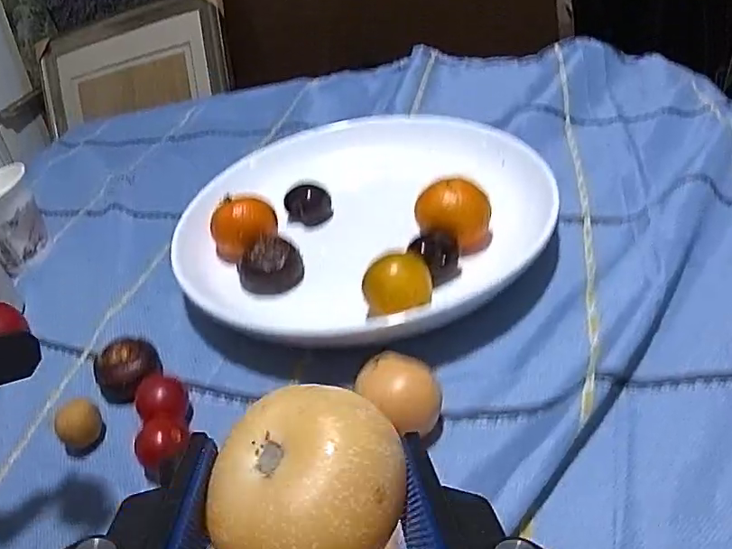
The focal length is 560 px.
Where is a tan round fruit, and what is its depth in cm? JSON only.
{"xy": [306, 484], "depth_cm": 9.8}
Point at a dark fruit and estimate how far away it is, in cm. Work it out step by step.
Position in the image: (271, 265)
Edge pixels: (238, 265), (303, 265)
Size in the image = 303 − 238 = 65 px
Real size ≈ 4.1 cm
Distance = focal length × real size ÷ size in the image = 560 × 4.1 ÷ 65 = 35.3 cm
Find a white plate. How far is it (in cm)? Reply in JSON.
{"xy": [376, 162], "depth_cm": 44.2}
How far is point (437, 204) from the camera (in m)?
0.323
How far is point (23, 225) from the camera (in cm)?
45.8
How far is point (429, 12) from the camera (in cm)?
117.6
